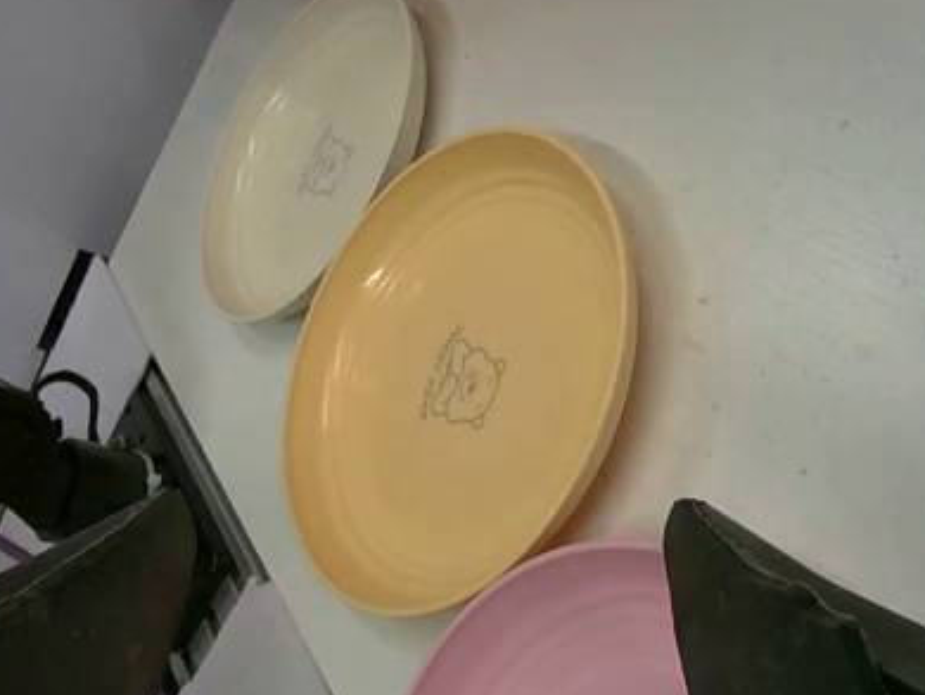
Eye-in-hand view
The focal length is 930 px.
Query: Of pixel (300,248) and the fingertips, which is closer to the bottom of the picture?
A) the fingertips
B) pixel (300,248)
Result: A)
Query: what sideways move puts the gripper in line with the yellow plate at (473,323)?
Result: Right: 0.008 meters
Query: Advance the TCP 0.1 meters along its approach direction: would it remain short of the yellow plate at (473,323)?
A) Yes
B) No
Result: A)
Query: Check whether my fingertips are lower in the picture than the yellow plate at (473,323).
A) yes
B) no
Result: A)
